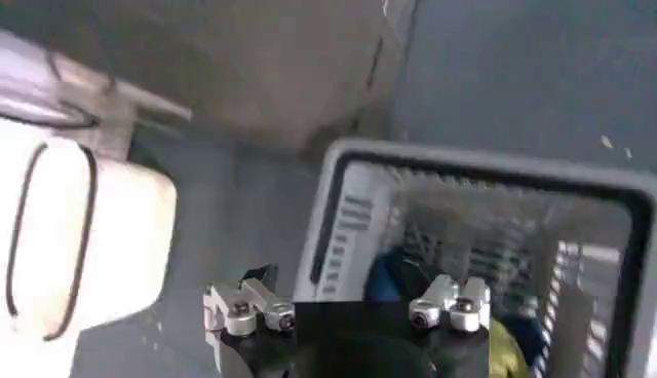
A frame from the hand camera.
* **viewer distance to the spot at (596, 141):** 0.410 m.
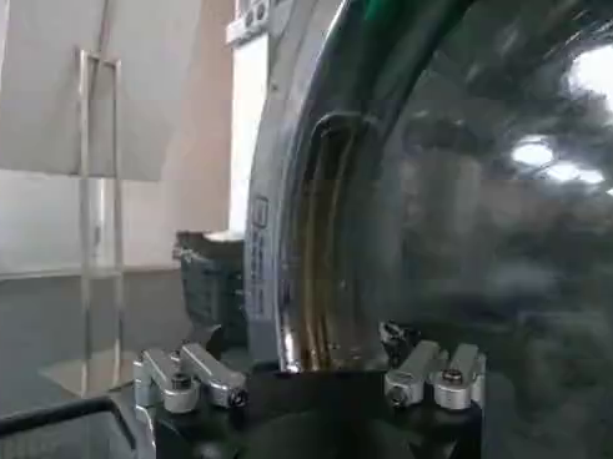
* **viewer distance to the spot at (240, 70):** 2.093 m.
